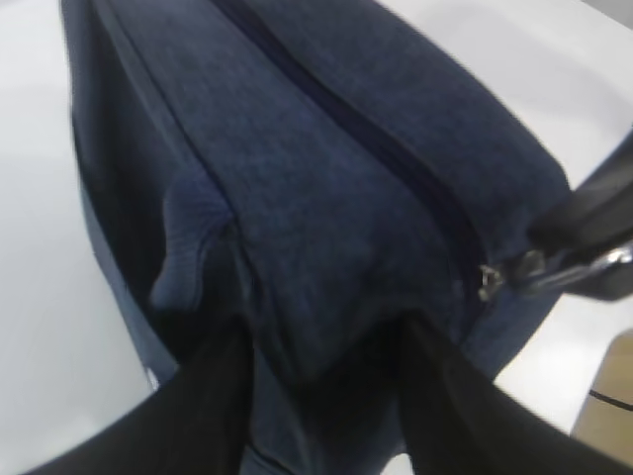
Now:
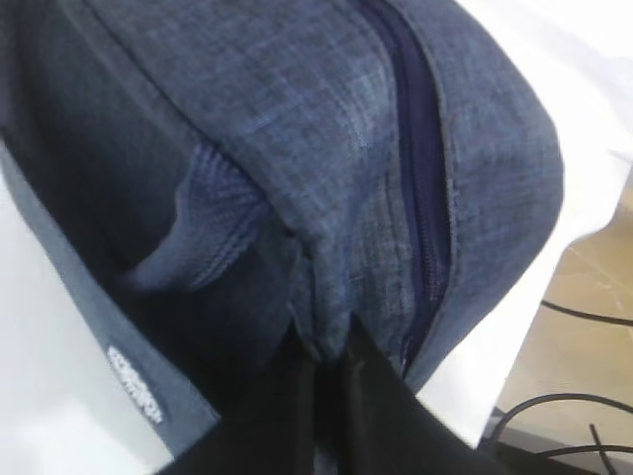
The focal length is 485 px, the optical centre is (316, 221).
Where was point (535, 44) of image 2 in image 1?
[570, 130]
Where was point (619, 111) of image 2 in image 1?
out of view
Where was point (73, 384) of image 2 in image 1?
hidden
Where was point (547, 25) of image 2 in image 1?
[582, 113]
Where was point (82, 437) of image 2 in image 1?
out of view
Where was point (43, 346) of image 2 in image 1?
[88, 400]
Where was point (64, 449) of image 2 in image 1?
out of view
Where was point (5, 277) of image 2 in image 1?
[61, 331]
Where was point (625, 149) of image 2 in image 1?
out of view
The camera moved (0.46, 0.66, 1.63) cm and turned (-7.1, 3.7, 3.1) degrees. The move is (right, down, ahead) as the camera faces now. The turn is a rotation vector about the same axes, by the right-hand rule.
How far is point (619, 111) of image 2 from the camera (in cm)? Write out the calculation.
Same point in image 1: out of view, so can't triangulate
Depth by eye ≈ 46.1 cm
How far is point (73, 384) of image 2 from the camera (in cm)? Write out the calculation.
Same point in image 1: hidden, so can't triangulate
Depth by eye ≈ 25.5 cm
